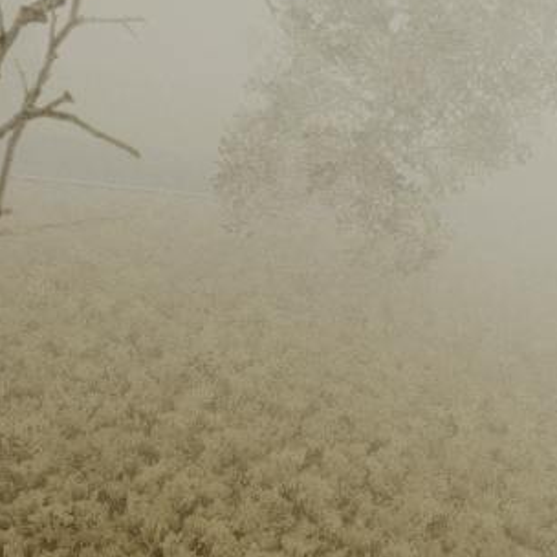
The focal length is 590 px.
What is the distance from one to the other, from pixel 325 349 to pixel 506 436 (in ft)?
15.3

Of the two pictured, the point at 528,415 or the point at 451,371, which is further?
the point at 451,371

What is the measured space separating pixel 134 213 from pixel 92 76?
2765 centimetres

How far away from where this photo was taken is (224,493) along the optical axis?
9.10m

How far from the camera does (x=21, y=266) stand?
16.0 metres

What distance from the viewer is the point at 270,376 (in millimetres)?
12605

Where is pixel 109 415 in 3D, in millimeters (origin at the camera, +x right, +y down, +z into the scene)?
(-2986, 2497, 10594)

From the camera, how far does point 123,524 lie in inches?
337

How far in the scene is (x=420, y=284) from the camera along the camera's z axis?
1918cm

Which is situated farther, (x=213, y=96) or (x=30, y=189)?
(x=213, y=96)

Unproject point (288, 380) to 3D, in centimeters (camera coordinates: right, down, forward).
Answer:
(26, 225, 1255)

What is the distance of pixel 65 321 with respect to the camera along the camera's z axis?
1392cm

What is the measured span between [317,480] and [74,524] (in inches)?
147

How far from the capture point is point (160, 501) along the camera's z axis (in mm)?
8545

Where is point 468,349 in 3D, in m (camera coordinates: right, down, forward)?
(5.09, 1.92, 15.11)

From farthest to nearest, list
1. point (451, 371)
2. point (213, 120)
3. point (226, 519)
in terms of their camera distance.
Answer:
point (213, 120), point (451, 371), point (226, 519)

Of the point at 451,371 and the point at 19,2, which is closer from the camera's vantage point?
the point at 451,371

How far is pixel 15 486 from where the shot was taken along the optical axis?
30.2ft

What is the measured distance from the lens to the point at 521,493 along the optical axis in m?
10.0

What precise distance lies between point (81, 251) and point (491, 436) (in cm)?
1169

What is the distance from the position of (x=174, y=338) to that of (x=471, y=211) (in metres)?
21.3

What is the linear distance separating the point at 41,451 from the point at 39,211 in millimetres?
11691

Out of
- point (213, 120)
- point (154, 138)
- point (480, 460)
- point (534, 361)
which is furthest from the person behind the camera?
point (213, 120)
